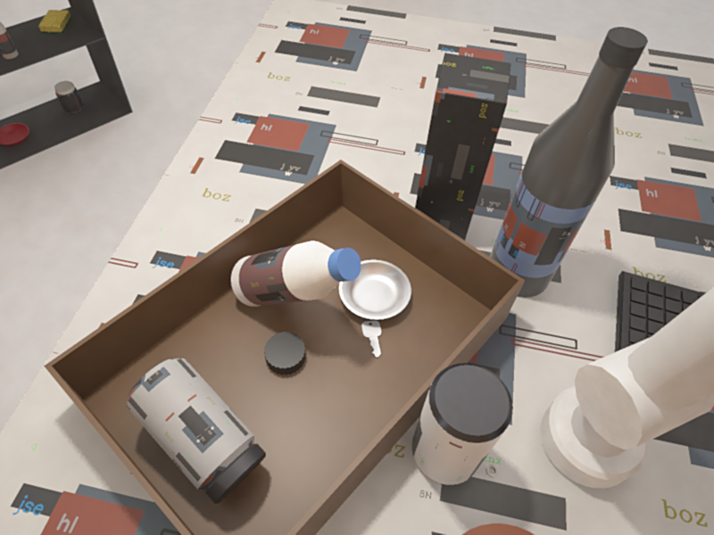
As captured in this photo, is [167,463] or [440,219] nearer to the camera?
[167,463]

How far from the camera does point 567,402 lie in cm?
51.2

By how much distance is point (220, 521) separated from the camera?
0.467m

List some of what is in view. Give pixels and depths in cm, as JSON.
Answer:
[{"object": "can", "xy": [460, 423], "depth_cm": 40.5}, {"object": "cap", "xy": [285, 353], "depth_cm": 55.0}, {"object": "box", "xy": [461, 138], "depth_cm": 54.2}, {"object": "bowl", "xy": [377, 291], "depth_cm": 61.5}]

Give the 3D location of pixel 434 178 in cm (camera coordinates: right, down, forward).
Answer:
(8.5, -9.8, 59.2)

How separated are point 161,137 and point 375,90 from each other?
4.189 ft

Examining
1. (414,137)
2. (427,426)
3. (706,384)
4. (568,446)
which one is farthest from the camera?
(414,137)

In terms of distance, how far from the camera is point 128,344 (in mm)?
536

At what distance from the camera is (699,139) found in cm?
81.5

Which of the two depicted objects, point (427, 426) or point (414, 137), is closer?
point (427, 426)

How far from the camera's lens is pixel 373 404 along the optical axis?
537 millimetres

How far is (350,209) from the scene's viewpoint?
691mm

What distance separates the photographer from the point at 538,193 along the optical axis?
1.669 feet

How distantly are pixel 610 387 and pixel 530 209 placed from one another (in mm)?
192

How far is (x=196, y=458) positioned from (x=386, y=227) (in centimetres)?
34.4

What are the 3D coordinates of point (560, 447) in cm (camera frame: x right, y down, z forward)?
(18.6, 16.4, 48.7)

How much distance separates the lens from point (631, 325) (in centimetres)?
58.9

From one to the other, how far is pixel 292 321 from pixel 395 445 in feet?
0.570
